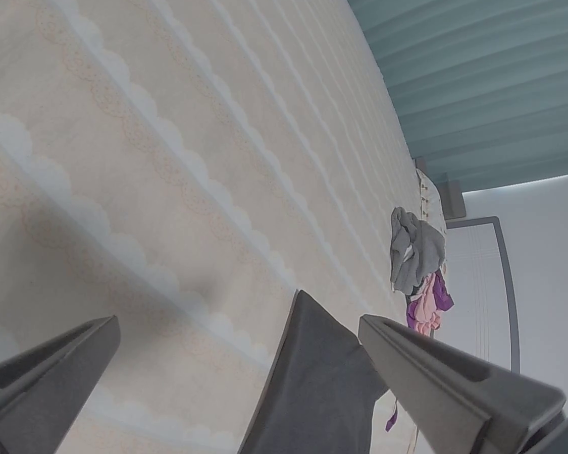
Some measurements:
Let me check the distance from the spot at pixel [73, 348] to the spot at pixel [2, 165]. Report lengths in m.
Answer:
roughly 0.091 m
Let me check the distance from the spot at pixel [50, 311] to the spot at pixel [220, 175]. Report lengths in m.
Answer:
roughly 0.143 m
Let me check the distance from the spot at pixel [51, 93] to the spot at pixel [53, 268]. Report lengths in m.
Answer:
roughly 0.091 m
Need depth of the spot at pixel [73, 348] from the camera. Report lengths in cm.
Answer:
roughly 6.2 cm
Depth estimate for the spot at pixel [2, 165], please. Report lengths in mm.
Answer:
roughly 75 mm
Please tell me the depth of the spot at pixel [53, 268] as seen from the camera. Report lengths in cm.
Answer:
roughly 9.6 cm
